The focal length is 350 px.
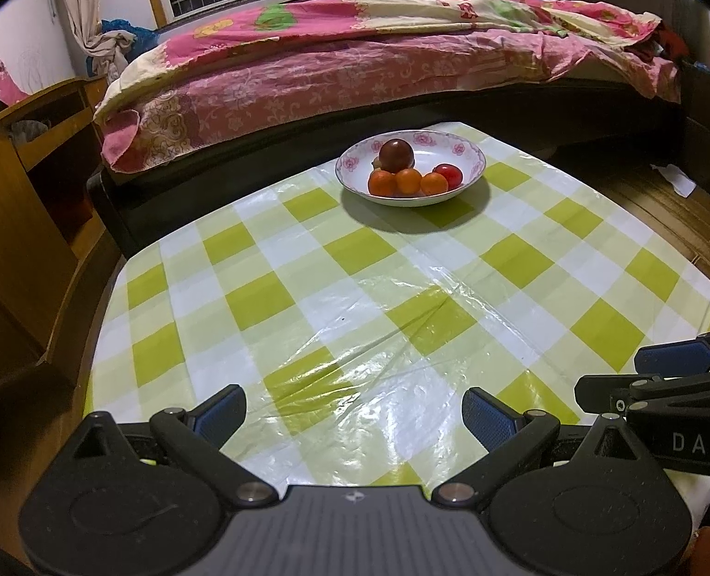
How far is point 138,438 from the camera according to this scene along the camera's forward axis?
7.7 cm

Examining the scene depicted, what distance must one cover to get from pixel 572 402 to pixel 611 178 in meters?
1.062

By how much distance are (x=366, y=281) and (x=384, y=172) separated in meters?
0.135

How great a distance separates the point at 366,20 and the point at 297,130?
0.253 meters

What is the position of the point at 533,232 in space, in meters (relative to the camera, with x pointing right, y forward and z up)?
(0.186, 0.324, 0.061)

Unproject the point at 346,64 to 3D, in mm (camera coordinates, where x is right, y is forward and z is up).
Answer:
(-12, 428, 328)

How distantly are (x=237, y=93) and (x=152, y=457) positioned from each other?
1.513ft

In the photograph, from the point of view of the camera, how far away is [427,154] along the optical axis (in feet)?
1.454

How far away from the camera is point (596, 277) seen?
10.57 inches

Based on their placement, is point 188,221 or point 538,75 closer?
point 188,221

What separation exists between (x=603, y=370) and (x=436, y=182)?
0.250 meters

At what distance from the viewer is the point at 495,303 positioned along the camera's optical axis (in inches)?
10.69

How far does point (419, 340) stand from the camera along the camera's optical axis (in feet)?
0.851

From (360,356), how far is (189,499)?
0.209 meters

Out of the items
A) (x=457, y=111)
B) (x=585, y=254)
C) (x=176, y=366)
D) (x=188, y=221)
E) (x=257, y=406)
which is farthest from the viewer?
(x=457, y=111)

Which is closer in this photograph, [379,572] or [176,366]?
[379,572]

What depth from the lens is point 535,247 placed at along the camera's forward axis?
0.310m

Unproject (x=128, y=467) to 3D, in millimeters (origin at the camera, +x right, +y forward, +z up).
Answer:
(-49, 55, -38)

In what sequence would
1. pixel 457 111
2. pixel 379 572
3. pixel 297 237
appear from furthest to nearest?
1. pixel 457 111
2. pixel 297 237
3. pixel 379 572

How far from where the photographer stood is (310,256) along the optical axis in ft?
1.143

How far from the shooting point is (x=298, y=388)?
24.2cm

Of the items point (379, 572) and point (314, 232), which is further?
point (314, 232)

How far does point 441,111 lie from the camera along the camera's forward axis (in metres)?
0.510
